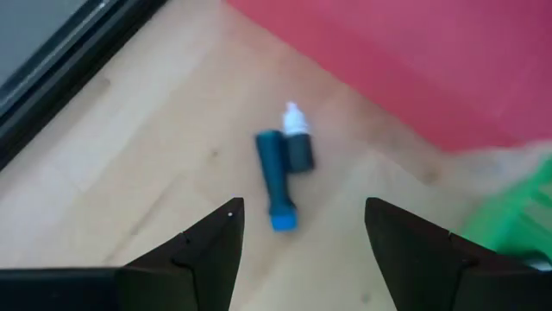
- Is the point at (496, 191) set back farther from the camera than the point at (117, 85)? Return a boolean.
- false
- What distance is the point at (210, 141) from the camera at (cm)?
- approx. 20.7 centimeters
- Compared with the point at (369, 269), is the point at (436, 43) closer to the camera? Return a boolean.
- false
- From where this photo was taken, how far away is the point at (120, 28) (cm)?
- approx. 22.1 centimeters
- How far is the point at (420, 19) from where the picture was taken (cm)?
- approx. 21.2 centimeters
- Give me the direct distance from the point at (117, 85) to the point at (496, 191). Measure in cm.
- approx. 28.8 centimeters
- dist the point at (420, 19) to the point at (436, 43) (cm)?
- approx. 2.4 centimeters
